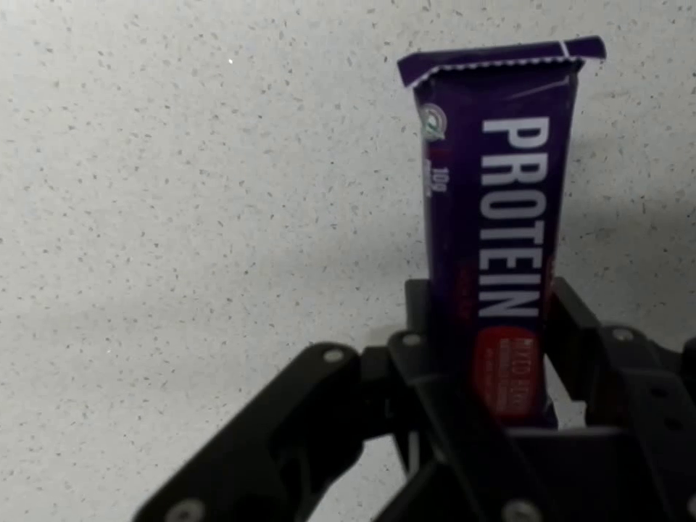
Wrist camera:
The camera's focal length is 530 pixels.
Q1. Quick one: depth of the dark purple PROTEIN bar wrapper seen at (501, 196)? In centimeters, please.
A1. 12.5 centimeters

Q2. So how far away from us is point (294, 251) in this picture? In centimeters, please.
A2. 29.6 centimeters

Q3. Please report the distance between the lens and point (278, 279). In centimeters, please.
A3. 30.2 centimeters

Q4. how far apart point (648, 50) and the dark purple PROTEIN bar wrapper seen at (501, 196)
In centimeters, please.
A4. 18.1 centimeters

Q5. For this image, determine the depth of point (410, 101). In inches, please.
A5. 10.4 inches

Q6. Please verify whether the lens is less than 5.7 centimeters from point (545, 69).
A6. nope

